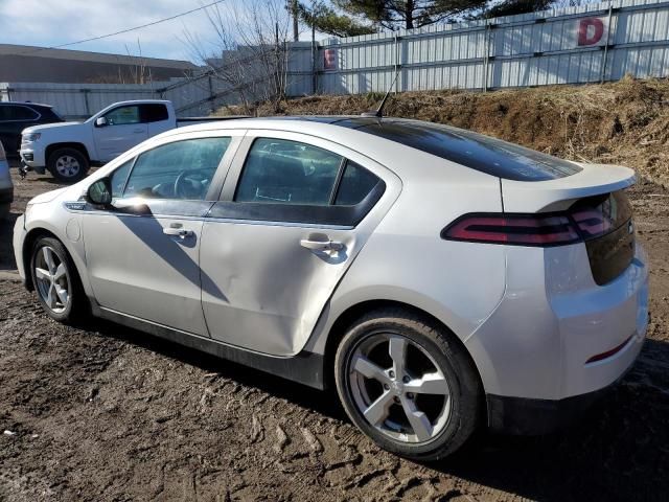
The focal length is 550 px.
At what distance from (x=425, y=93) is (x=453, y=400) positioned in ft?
53.0

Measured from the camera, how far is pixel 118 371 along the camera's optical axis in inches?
142

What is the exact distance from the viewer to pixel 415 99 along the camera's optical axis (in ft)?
55.0

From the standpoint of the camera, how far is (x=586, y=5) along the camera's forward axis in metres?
15.1

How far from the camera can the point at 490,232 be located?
224 centimetres

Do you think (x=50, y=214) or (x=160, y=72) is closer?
(x=50, y=214)

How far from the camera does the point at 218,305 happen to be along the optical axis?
3094mm

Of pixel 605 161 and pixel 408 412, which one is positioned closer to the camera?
pixel 408 412

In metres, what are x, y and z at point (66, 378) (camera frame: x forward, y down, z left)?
(3.53, 0.81, 1.71)

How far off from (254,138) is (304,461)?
5.69 feet

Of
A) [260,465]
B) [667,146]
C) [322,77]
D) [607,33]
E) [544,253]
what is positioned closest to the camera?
[544,253]

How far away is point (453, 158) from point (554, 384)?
1.10 metres

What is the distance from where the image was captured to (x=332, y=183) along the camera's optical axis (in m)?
2.75

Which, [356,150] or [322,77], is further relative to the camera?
[322,77]

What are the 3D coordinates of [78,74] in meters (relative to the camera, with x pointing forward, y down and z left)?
(38.19, -12.17, 17.65)

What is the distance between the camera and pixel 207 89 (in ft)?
79.5

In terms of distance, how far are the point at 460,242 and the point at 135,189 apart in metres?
2.33

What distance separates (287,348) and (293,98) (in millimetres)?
18147

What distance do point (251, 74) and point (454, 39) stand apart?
686cm

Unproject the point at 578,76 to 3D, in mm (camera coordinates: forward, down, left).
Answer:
(15633, -4921, -6902)

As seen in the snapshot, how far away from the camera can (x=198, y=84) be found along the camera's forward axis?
24.4 meters

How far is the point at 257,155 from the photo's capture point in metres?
3.08

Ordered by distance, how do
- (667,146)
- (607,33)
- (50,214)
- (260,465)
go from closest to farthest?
(260,465), (50,214), (667,146), (607,33)
